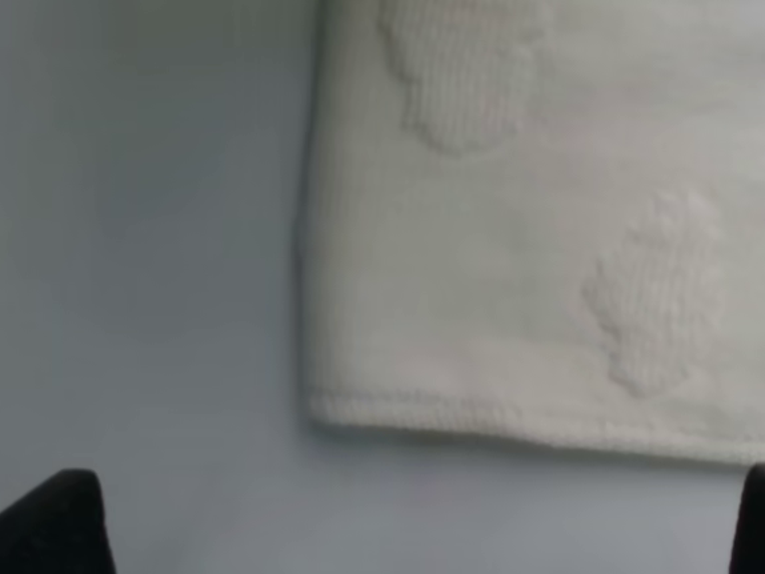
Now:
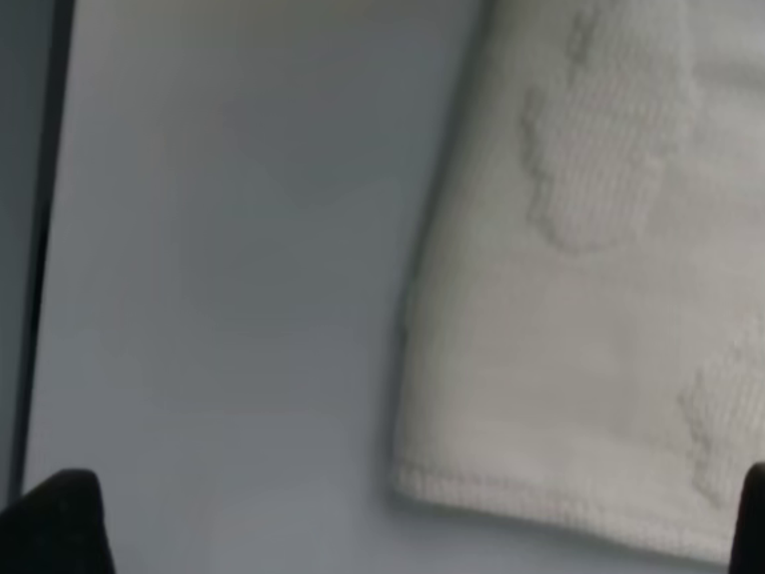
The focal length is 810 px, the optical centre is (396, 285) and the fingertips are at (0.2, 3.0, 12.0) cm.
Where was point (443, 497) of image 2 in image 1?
[355, 417]
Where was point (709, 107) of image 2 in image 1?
out of view
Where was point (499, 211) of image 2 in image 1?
[372, 121]
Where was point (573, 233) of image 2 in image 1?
[450, 135]
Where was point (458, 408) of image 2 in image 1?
[358, 328]
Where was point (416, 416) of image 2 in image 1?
[318, 340]
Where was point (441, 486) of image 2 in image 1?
[352, 407]
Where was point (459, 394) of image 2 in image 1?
[357, 313]
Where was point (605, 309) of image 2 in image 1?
[494, 210]
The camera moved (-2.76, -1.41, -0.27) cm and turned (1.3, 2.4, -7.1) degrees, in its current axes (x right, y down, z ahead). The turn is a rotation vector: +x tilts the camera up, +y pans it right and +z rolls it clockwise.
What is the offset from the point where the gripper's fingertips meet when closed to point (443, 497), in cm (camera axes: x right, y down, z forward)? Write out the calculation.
In image 1: (355, 417)
Lens distortion: small
With the camera's turn undone = (355, 417) rotated by (-1.3, -2.4, 7.1) degrees = (303, 428)
Disparity in x = 303 - 443 = -140 px
Pixels from centre = 303 - 396 = -93 px
Depth = (focal length * move right - pixels from centre * move ahead) / disparity = (810 * (-2.76) - (-93) * (-0.27)) / (-140) = (-2235.6 - 25.11) / (-140) = -2260.71 / (-140) = 16.1 cm
Right of the camera = (x - centre x) * depth / focal length = (443 - 396) * 16.1 / 810 = 0.9 cm
Down from the camera = (y - centre y) * depth / focal length = (497 - 285) * 16.1 / 810 = 4.2 cm
Offset = (right, down, depth) - fingertips = (0.9, 4.2, 16.1) - (0.2, 3.0, 12.0) = (0.7, 1.2, 4.1) cm
Would closing now pinch that exact spot? no
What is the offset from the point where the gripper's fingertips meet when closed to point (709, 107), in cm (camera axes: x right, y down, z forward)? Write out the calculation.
In image 1: out of view, so can't triangulate
Depth ≈ 15.7 cm
Right of the camera = (x - centre x) * depth / focal length = (709 - 396) * 15.7 / 810 = 6.1 cm
Down from the camera = (y - centre y) * depth / focal length = (107 - 285) * 15.7 / 810 = -3.5 cm
Offset = (right, down, depth) - fingertips = (6.1, -3.5, 15.7) - (0.2, 3.0, 12.0) = (5.9, -6.5, 3.7) cm
Would closing now pinch that exact spot? no
